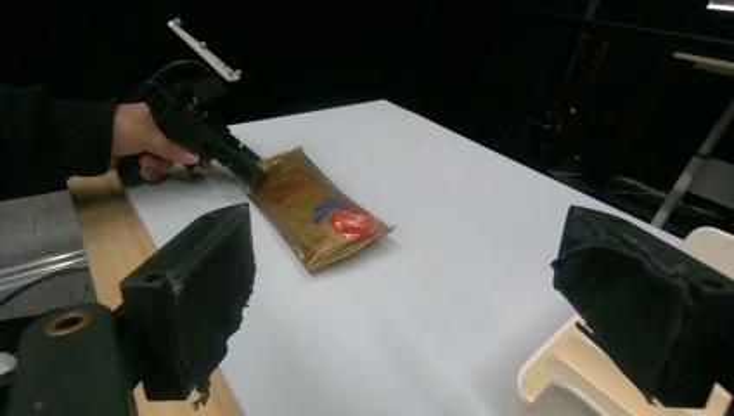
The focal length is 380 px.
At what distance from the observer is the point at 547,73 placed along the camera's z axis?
1.40 meters

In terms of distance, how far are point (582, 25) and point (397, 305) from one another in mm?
1171

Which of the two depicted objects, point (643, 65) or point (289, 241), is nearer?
point (289, 241)

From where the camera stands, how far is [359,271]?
34.7 cm

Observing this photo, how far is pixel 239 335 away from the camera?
27.8 cm

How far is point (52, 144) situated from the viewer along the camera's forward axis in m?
0.35

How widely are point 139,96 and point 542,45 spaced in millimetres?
1419

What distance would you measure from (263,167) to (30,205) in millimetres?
1356

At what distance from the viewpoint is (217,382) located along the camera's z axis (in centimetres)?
25.2

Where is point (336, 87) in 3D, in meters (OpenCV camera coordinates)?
(-0.106, -0.428, 1.341)

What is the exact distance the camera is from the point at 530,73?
56.56 inches

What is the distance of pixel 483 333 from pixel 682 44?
1081mm

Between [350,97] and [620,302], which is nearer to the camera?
[620,302]

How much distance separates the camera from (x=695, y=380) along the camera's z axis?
65 mm

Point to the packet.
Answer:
(315,208)

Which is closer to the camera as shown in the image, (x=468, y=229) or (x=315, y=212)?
(x=315, y=212)

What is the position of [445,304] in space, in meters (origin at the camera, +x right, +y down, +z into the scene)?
(0.068, 0.083, 0.324)

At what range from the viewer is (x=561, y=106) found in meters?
1.81
